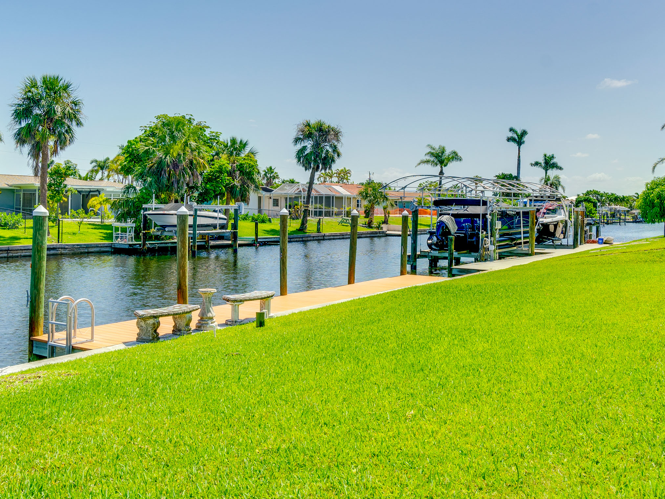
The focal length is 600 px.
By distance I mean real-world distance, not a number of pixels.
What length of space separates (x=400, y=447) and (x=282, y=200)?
68886 millimetres

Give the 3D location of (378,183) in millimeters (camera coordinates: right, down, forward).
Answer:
(3633, -5262, 47065)

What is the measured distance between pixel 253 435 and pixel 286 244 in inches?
571

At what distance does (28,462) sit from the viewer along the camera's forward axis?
4.65 m

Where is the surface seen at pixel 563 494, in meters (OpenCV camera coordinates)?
(1.31, 1.38, 3.56)

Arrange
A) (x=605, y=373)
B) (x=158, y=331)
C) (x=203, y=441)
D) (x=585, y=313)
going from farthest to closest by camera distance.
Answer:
(x=158, y=331) → (x=585, y=313) → (x=605, y=373) → (x=203, y=441)

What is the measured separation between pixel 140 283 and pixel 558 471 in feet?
72.6

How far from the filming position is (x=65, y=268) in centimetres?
2858

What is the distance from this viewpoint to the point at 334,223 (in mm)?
64244

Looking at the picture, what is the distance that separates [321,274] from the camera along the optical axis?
93.5ft

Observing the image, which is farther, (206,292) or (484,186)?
(484,186)

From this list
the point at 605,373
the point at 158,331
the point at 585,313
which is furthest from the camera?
the point at 158,331

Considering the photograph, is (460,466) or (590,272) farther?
(590,272)

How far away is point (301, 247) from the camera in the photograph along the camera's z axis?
44531mm

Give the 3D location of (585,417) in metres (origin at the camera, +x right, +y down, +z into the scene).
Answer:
(1.91, 1.25, 4.68)

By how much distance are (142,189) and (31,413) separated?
38.8 meters

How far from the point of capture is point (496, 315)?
9588mm

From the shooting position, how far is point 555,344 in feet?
23.3

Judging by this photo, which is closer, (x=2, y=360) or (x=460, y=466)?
(x=460, y=466)

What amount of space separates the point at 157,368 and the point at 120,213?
37.6m

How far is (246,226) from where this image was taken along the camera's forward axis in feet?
174

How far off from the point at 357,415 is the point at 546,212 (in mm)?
33487

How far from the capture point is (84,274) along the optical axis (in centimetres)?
2684
